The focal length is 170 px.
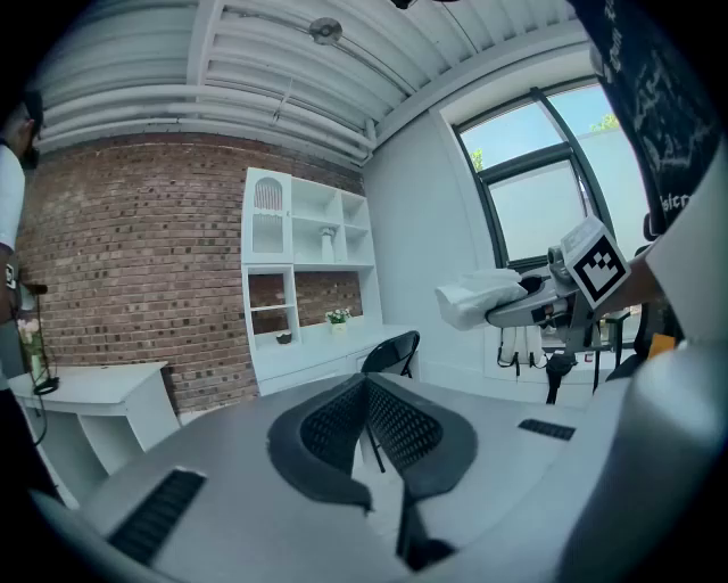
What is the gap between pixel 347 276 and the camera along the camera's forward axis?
5.375ft

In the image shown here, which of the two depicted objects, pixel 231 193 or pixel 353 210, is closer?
pixel 231 193

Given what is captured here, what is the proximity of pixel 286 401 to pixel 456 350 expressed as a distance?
1423mm

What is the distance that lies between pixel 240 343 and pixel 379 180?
196.8 centimetres

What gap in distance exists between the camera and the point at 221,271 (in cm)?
96.4

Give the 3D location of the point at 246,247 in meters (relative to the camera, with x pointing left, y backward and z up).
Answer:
(0.652, -0.825, 0.241)

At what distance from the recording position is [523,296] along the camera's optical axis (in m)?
0.184

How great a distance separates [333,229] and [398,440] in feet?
4.483

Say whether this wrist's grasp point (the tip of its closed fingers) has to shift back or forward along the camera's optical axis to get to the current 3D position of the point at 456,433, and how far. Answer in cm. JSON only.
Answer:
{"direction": "back", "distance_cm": 6.3}

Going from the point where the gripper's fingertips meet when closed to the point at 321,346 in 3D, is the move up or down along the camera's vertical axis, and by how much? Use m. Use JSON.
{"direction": "down", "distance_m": 0.255}

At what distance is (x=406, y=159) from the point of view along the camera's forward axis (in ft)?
4.556

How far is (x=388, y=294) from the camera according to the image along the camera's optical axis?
1.681 m

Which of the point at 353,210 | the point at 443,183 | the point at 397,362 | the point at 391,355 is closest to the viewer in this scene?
the point at 391,355

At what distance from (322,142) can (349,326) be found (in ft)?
5.756

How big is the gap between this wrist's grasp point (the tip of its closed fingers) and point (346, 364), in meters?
0.722

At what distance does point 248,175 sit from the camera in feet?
2.721

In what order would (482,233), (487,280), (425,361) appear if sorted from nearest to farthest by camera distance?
(487,280) < (482,233) < (425,361)

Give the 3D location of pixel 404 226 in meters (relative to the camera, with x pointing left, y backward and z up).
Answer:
(-0.364, -1.490, 0.596)

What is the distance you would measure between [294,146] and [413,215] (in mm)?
1346

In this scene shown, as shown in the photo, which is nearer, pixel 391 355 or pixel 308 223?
pixel 391 355

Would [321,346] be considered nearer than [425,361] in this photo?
Yes

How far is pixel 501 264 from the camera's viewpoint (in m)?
1.009

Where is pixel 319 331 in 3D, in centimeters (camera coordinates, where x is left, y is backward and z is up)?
(34.7, -127.0, -31.2)

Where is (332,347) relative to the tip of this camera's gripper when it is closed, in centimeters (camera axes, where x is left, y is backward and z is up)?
(17.6, -76.7, -24.7)

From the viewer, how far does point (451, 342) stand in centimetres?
124.2

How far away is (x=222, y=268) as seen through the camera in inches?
38.18

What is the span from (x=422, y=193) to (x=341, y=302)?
3.978ft
